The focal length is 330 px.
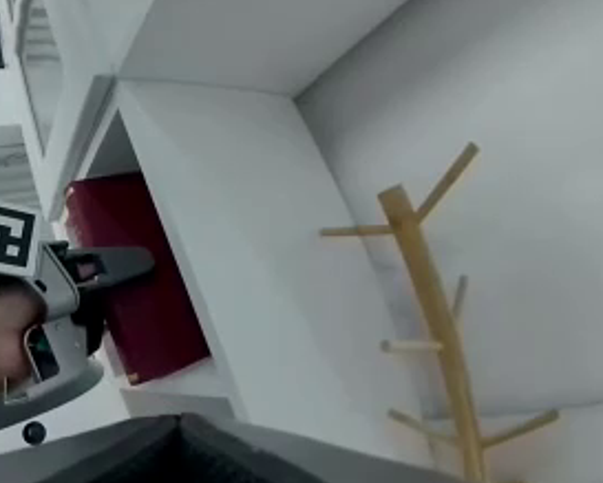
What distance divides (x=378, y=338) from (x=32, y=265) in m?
0.32

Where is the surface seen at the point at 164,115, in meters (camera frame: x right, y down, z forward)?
(-0.103, -0.103, 0.242)

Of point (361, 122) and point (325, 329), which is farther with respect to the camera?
point (361, 122)

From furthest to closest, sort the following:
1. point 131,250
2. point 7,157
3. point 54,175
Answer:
point 7,157, point 54,175, point 131,250

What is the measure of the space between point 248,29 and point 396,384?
356 millimetres

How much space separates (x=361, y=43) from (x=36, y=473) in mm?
418

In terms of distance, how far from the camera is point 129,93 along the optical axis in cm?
22.5

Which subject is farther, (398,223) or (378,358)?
(378,358)

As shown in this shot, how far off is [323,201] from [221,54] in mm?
172

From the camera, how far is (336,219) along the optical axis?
358 millimetres

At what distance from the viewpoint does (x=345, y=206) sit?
0.38m

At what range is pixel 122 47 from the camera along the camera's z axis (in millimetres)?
203

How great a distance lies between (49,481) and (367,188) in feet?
1.20

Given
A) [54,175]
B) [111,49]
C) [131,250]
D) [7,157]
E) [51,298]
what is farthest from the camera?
[7,157]

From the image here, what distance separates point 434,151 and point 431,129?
2.1 centimetres

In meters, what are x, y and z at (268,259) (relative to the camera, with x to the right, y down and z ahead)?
(-0.026, 0.014, 0.268)

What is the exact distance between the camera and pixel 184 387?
25.3cm

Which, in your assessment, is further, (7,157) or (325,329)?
(7,157)

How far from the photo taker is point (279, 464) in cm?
7.6

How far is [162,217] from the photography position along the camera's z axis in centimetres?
22.1

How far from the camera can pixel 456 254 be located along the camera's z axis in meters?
0.33

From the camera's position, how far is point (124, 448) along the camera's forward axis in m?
0.07

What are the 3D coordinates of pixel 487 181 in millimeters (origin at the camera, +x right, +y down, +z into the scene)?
(171, -53, 309)
